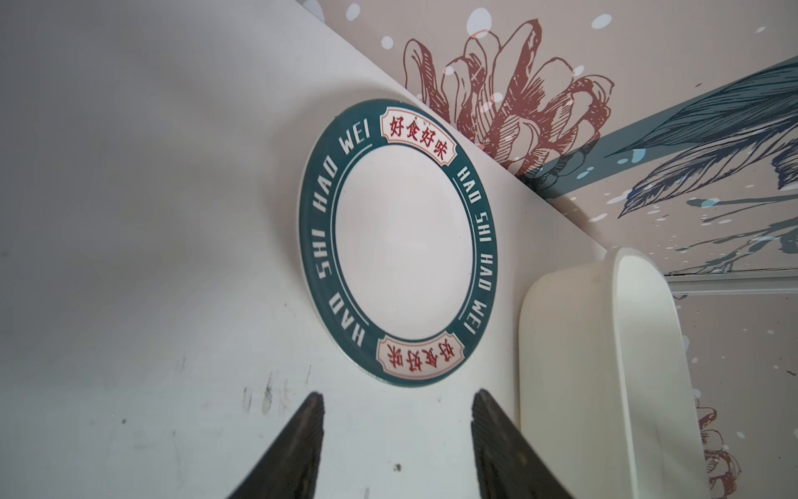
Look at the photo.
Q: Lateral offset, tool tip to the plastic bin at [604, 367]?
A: 5.9 inches to the right.
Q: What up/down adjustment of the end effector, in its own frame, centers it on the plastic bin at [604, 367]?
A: 3.1 inches down.
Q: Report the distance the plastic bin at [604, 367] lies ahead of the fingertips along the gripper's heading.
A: 3.2 inches.
